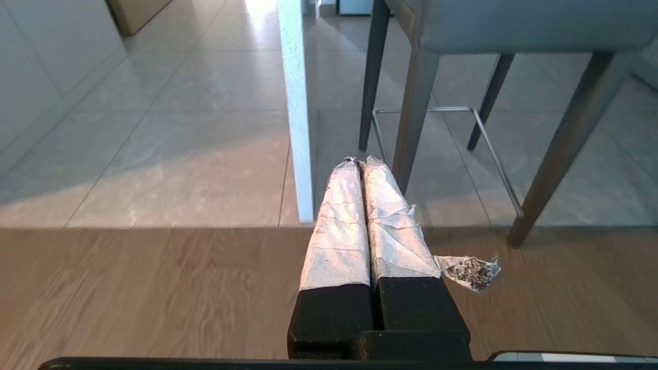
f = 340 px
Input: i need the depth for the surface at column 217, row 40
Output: 1808 millimetres
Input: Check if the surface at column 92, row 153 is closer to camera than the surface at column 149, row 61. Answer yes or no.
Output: yes
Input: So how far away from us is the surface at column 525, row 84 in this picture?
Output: 1496 millimetres
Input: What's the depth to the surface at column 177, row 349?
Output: 696 millimetres
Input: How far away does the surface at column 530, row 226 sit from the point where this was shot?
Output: 820 millimetres
